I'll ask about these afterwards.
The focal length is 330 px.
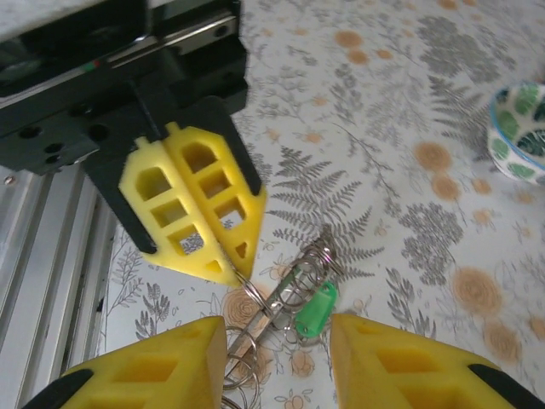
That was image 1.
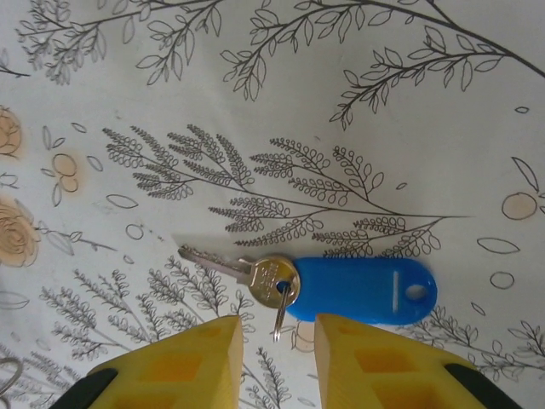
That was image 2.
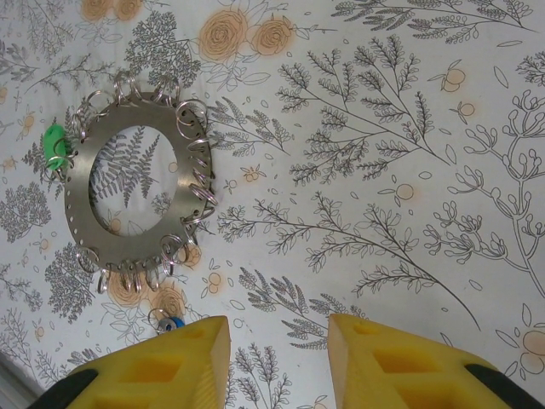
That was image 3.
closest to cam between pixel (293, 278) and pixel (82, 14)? pixel (293, 278)
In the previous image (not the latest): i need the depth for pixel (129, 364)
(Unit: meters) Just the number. 0.066
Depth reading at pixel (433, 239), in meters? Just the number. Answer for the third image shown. 0.177
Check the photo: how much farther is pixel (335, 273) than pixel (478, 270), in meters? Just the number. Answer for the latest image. 0.025
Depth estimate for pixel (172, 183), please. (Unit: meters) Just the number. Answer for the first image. 0.115
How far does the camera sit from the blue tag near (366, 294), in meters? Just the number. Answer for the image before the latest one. 0.103
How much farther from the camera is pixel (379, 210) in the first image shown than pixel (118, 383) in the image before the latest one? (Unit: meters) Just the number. 0.259
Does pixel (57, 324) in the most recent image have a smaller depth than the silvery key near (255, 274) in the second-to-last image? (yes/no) No.
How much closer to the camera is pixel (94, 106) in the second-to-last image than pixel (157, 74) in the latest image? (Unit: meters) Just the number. 0.159
